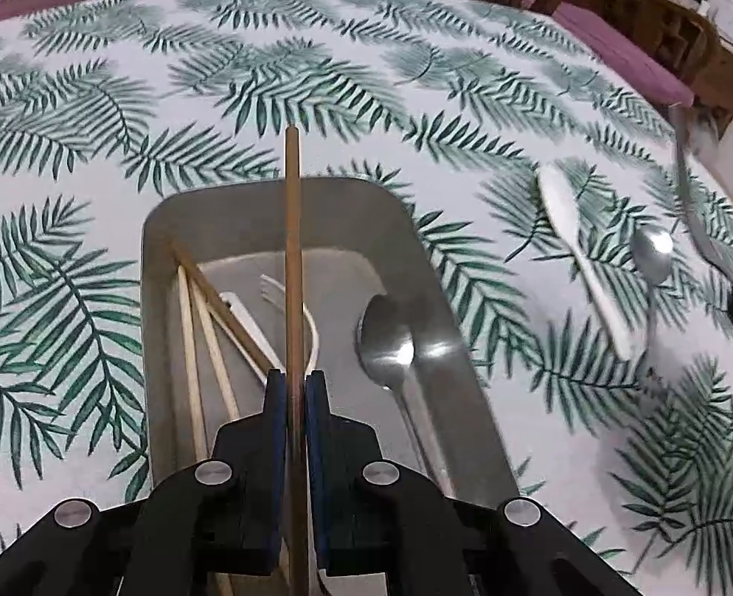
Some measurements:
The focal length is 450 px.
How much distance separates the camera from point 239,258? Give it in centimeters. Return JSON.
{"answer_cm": 23.9}

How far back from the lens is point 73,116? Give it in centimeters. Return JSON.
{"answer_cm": 29.0}

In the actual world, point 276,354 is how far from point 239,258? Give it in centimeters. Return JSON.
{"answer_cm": 6.0}

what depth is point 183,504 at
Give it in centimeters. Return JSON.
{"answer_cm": 6.9}

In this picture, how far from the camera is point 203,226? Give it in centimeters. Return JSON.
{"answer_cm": 21.3}

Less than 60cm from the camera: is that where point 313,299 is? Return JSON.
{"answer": true}

